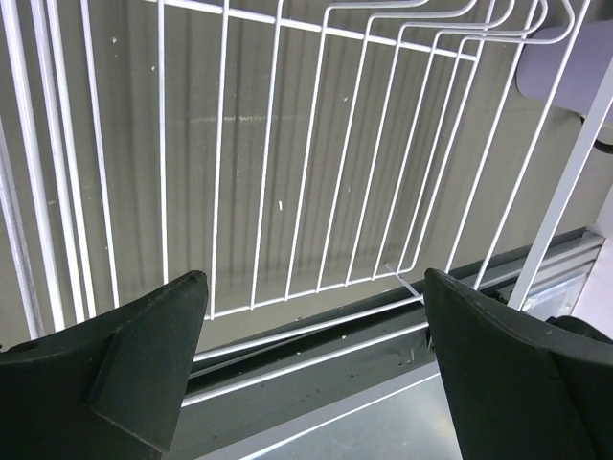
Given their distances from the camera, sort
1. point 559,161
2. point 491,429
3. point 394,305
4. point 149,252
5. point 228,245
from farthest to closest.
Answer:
point 559,161 → point 394,305 → point 228,245 → point 149,252 → point 491,429

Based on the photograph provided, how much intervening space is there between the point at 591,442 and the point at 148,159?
0.221m

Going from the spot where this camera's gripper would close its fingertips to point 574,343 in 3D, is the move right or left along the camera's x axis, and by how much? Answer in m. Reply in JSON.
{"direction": "right", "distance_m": 0.053}

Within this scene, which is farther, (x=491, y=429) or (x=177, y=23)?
(x=177, y=23)

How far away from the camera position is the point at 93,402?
2.97 inches

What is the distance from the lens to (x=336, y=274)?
33.8 cm

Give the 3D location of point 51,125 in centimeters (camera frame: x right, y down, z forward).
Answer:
(-13.0, -5.2, 18.4)

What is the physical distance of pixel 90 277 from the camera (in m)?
0.227

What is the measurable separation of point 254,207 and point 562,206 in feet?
0.701

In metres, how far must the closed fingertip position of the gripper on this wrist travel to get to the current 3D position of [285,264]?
0.151

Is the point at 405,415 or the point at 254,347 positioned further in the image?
the point at 405,415

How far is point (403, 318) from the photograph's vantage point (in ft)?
1.402

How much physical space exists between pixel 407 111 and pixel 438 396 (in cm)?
45.6

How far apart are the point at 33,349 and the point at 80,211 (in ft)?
0.516

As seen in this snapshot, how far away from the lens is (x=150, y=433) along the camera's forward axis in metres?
0.101

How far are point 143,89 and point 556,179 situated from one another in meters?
0.486

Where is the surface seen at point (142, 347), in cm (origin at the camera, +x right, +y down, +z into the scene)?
(-4.4, 3.0, 9.6)

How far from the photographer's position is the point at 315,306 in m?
0.343

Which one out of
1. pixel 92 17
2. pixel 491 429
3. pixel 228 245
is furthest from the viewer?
pixel 228 245

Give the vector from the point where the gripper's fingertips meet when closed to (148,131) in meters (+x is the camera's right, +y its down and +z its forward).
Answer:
(-0.092, -0.074, 0.058)

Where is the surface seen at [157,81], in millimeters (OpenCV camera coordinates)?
(-82, -79, 199)

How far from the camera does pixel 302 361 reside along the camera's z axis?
36.8cm

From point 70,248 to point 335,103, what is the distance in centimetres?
18.9

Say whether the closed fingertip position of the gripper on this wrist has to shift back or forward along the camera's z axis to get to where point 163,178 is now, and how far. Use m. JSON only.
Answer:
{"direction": "forward", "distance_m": 0.072}

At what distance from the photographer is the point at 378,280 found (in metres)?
0.372

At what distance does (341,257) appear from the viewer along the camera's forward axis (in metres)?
0.329

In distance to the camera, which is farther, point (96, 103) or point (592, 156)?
point (592, 156)
